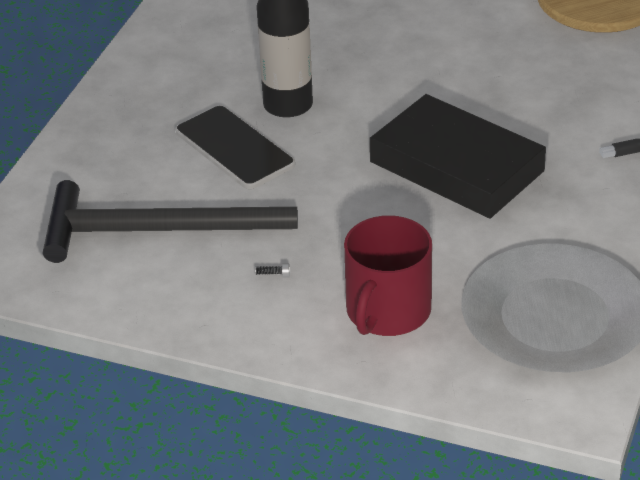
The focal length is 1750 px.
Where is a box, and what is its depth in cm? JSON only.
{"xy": [458, 155], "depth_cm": 195.7}
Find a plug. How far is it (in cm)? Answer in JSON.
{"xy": [621, 148], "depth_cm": 199.5}
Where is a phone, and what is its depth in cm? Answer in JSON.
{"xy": [235, 147], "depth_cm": 202.8}
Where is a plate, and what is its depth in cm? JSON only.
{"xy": [554, 307], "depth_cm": 181.2}
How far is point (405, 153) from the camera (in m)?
1.963
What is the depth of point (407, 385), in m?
1.740
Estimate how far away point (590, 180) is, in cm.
197.4
